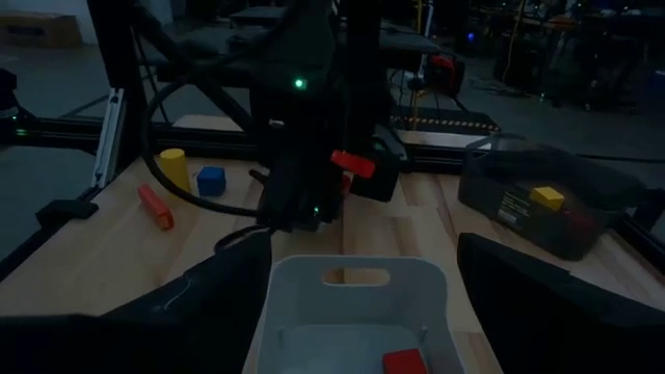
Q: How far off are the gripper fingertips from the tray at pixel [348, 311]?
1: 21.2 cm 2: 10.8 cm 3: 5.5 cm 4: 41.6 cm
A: 1
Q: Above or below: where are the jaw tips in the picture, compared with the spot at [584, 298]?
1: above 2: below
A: 1
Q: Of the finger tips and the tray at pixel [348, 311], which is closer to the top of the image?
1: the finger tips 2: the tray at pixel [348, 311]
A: 1
